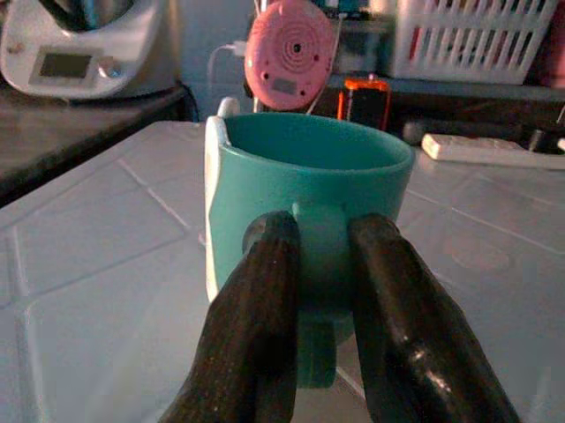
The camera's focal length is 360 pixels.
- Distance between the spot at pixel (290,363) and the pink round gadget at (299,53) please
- About 51.1 centimetres.
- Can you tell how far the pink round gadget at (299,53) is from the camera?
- About 50.9 centimetres.
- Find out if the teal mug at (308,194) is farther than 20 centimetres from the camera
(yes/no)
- No.
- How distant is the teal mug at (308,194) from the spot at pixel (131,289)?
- About 14.7 centimetres.
